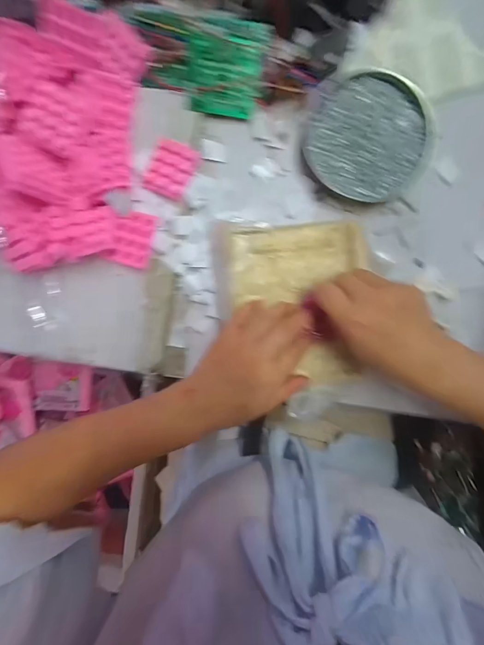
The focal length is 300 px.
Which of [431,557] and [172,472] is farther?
[172,472]

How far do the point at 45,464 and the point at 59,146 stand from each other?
292 mm

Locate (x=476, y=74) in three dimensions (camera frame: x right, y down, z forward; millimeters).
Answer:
(272, -288, 344)

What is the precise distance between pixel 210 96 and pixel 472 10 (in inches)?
12.64

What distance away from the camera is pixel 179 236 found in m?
0.335

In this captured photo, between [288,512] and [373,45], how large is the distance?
0.490m

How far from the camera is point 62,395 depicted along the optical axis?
2.190 feet

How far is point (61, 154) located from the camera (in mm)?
290

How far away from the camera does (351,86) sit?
0.318 m

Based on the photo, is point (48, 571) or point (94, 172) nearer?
point (48, 571)

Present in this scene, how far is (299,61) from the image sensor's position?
31.4cm

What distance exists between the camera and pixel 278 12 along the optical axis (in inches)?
12.16

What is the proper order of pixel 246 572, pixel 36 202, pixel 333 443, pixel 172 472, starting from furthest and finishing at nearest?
pixel 172 472 > pixel 333 443 > pixel 36 202 > pixel 246 572

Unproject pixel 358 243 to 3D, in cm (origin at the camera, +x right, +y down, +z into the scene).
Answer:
(12.7, -8.6, 32.0)

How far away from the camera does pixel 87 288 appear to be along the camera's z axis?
0.334 m

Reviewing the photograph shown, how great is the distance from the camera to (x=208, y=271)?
345 mm

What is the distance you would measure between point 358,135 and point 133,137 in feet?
0.814

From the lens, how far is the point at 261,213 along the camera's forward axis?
34.4 centimetres

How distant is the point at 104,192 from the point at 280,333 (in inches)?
9.06

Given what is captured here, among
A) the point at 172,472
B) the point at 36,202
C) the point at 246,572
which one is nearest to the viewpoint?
the point at 246,572

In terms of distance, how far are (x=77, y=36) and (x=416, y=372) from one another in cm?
46.4

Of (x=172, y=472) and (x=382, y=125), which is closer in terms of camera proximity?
(x=382, y=125)

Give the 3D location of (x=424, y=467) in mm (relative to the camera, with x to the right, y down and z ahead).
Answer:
(415, 330, 673)
